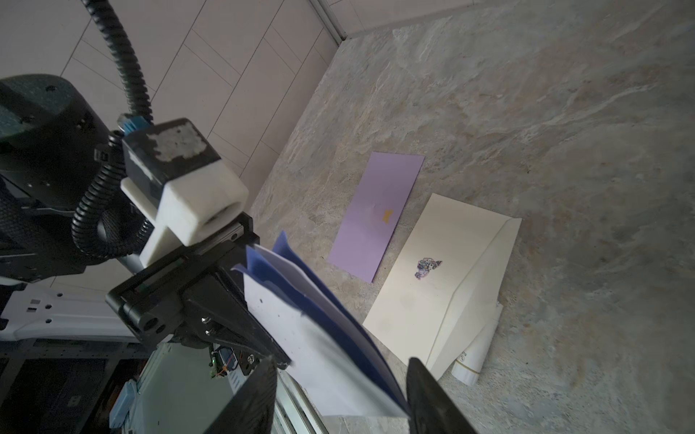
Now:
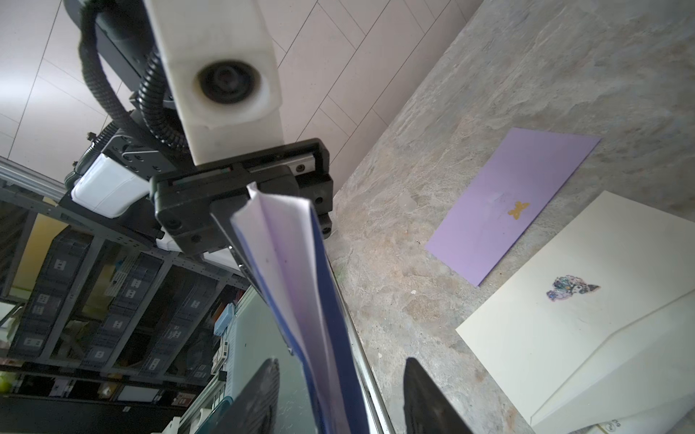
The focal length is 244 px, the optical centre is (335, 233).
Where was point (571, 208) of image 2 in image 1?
[418, 208]
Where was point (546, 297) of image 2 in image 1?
[415, 277]
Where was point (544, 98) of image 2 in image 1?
[388, 129]
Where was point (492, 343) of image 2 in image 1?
[388, 326]
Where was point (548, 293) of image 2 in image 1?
[416, 274]
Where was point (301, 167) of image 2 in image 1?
moved
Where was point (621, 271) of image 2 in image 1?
[450, 246]
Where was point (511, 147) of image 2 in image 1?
[374, 167]
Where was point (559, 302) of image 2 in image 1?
[422, 279]
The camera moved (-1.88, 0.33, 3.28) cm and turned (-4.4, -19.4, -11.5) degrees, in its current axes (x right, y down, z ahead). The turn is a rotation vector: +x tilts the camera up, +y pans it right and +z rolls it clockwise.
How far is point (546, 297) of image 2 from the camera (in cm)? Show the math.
Match in image 1: (415, 277)
Lens distortion: small
With the camera's turn undone = (415, 277) rotated by (4.4, 19.4, 11.5) degrees = (508, 291)
Disparity in x = 508 - 546 = -38 px
Pixels from centre = 508 - 335 = 173 px
Depth = (focal length × move right - pixels from centre × move ahead) / disparity = (244 × (-1.88) - 173 × 3.28) / (-38) = (-458.72 - 567.44) / (-38) = -1026.16 / (-38) = 27.0 cm
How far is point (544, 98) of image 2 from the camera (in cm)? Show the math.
Match in image 1: (388, 129)
Lens distortion: small, but non-square pixels can throw off triangulation
Estimated depth ≈ 36.9 cm
